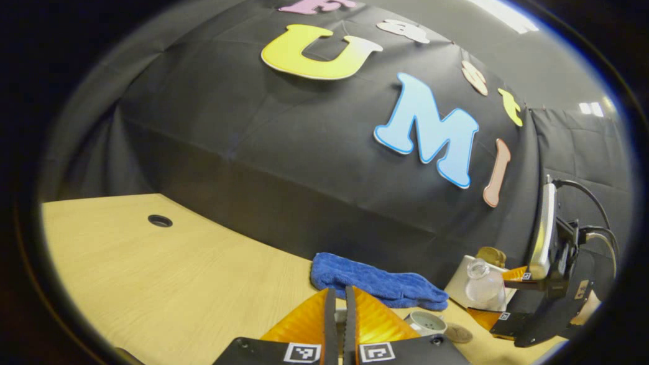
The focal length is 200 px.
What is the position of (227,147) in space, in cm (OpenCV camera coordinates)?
(-25.0, -10.6, 46.2)

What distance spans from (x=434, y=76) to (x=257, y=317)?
0.892 m

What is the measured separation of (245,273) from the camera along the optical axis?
0.281 m

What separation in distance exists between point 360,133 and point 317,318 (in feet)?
1.601

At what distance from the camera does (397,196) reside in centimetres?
50.5

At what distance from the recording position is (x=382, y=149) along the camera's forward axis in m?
0.506

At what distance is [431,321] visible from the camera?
174 mm

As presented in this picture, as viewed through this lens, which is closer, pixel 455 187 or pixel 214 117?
pixel 214 117

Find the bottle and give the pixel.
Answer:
(485,284)

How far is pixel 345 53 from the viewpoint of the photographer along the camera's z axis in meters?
0.506

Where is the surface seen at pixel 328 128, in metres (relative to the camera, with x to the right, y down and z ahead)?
(0.009, -0.158, 0.493)

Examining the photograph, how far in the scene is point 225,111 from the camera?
45.8cm

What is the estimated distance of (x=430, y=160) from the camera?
0.522m

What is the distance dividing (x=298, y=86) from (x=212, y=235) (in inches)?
18.79

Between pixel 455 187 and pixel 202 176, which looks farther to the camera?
pixel 455 187

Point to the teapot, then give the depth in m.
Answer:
(426, 324), 0.167 m

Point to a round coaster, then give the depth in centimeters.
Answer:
(459, 332), 20.6 centimeters

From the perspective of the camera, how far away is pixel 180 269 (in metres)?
0.203

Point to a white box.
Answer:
(459,275)

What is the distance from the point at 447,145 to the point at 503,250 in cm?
58.8

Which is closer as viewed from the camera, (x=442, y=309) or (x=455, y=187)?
(x=442, y=309)
